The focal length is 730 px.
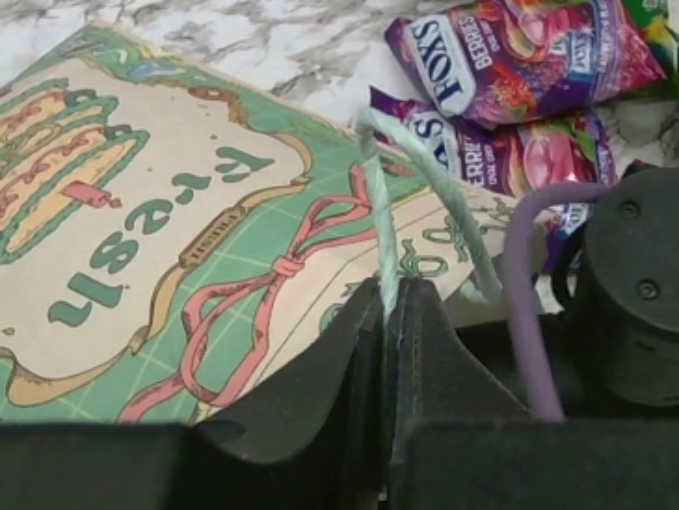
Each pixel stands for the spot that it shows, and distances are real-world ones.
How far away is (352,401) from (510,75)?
0.381 meters

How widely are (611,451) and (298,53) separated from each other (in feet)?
1.684

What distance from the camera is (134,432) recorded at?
35 mm

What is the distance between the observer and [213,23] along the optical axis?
0.532 m

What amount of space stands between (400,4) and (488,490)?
1.829ft

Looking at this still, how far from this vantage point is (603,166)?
1.439 feet

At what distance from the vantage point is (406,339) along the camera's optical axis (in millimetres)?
108

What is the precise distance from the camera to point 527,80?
16.93 inches

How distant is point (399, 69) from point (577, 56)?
0.137 meters

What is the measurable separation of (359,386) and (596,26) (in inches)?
15.70

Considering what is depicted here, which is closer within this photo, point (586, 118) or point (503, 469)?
point (503, 469)

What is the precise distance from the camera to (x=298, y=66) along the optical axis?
0.514 meters

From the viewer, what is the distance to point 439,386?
0.089m

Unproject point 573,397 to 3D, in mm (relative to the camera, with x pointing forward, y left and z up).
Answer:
(227, -74, -45)

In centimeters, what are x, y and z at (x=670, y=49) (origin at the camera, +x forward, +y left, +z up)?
(48.2, -23.3, 14.5)

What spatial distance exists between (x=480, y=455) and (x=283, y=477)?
0.048 feet

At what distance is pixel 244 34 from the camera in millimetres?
527

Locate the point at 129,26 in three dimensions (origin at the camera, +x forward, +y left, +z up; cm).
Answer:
(52.8, 14.8, 16.3)

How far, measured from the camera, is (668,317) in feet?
0.613
